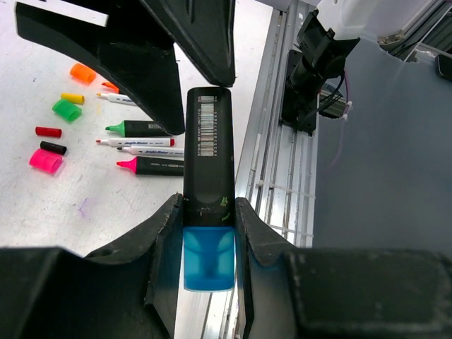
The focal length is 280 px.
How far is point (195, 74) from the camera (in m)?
0.505
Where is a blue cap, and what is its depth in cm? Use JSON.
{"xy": [209, 272], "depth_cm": 4.4}
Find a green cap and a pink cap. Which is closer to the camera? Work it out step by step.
Green cap: at (65, 109), depth ≈ 40.0 cm
Pink cap: at (46, 160), depth ≈ 36.2 cm
Compare the depths: 36.2 < 40.0
Closer: pink cap
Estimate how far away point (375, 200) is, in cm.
48.1
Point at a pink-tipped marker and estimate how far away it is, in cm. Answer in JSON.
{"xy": [131, 165], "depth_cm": 38.7}
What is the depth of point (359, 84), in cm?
61.1
